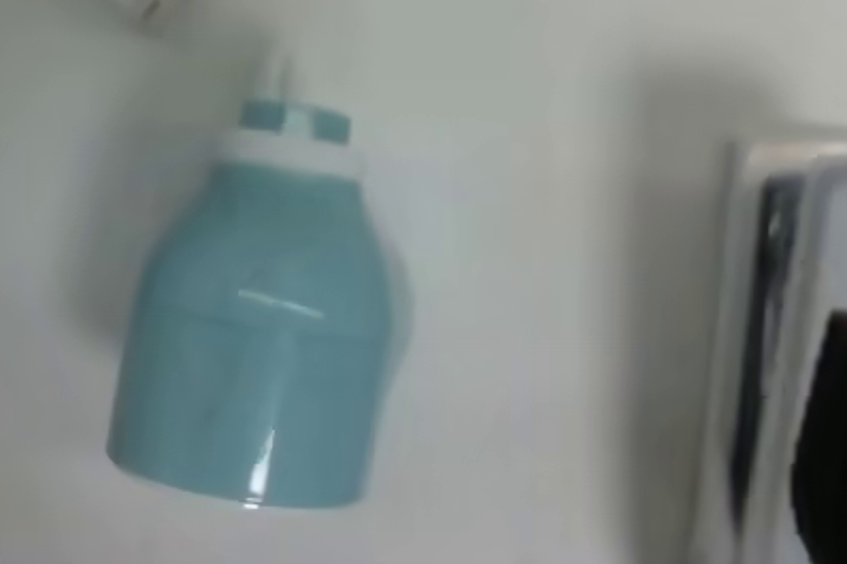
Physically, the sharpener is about 3 inches in length.
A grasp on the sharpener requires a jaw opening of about 2 inches.
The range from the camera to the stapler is 11 inches.
